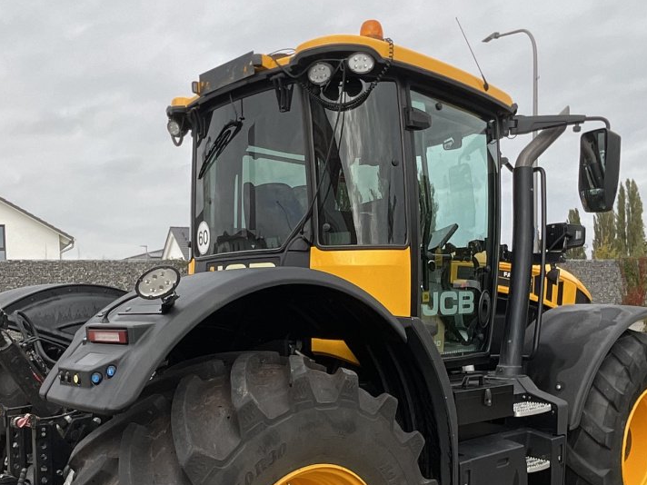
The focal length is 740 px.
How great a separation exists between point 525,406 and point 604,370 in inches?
22.4

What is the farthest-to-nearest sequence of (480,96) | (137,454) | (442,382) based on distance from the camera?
(480,96) > (442,382) > (137,454)

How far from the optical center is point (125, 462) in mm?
1897

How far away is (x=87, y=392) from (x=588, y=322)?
2.72 metres

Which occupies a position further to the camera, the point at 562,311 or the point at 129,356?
the point at 562,311

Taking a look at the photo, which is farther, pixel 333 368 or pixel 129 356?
pixel 333 368

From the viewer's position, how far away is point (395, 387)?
285 centimetres

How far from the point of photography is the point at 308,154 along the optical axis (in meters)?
2.94

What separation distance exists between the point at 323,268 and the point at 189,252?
39.3 inches

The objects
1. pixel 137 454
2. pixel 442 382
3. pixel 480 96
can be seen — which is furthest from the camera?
pixel 480 96

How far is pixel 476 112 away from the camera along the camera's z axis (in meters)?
3.57

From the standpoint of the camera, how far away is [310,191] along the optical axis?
9.64ft

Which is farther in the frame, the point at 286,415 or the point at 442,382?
the point at 442,382

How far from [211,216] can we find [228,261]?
256mm

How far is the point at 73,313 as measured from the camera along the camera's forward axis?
136 inches

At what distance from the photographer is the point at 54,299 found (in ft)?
11.2

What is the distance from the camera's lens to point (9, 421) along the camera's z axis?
2711 millimetres

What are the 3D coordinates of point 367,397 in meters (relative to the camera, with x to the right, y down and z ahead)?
(0.14, 0.49, 2.30)

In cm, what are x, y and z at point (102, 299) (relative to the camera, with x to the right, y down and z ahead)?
(-107, 28, 356)

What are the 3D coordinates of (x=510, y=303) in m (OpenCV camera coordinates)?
(0.91, 0.31, 3.62)

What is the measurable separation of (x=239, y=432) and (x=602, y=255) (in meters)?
40.2

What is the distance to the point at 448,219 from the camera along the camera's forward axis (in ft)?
11.0

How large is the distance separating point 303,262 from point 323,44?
0.82 m
